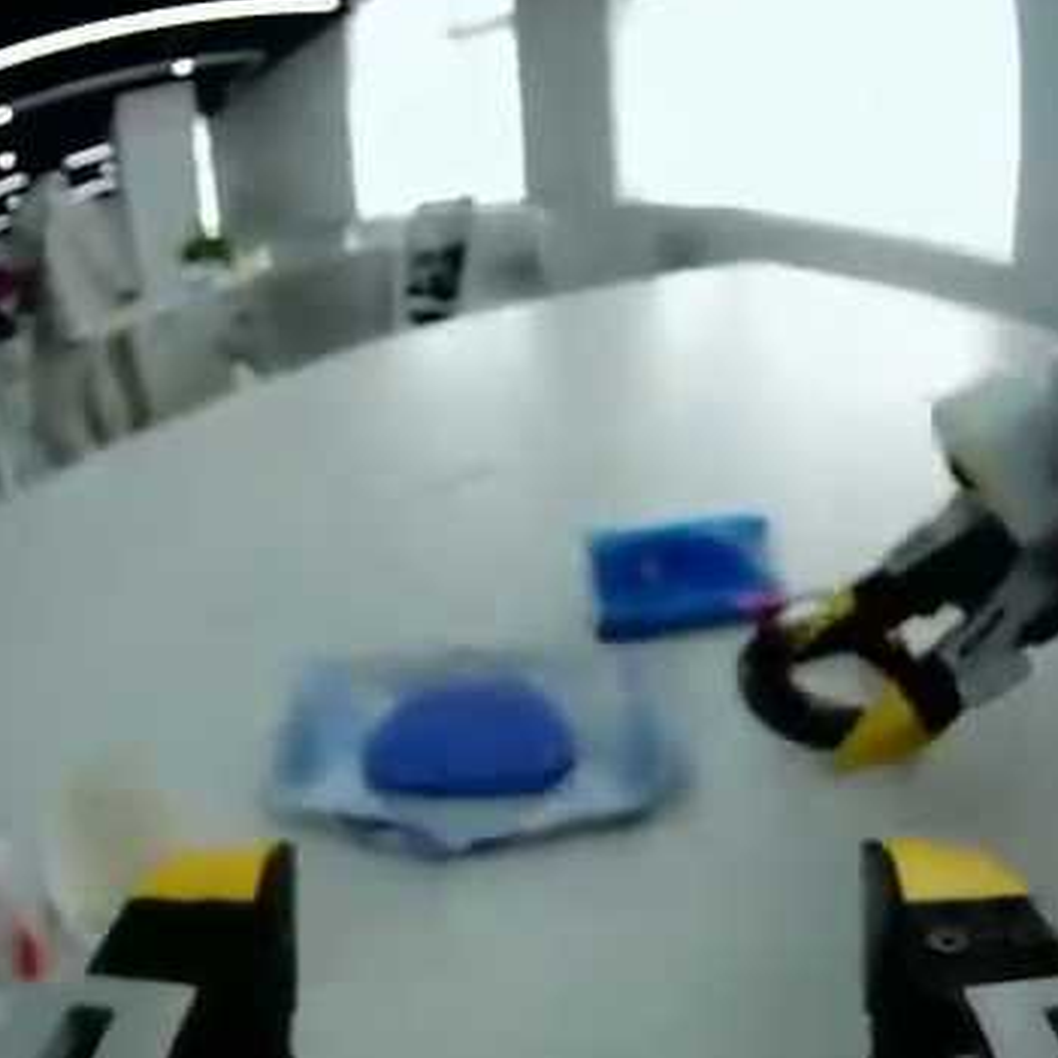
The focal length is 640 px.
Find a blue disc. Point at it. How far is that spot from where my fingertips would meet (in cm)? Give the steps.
Where the fingertips would meet: at (556, 829), depth ≈ 12.4 cm
Blue disc: at (488, 733), depth ≈ 32.6 cm
Ahead = object depth - fingertip depth = 32.6 - 12.4 = 20.2 cm
Right of the fingertips ≈ -4.0 cm
Down from the fingertips ≈ 2.8 cm
Distance = √(ahead² + right² + down²) = √(20.2² + (-4.0)² + 2.8²) = 20.8 cm
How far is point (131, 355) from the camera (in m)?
2.29
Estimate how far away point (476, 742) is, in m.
0.32
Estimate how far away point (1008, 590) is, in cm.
22.6
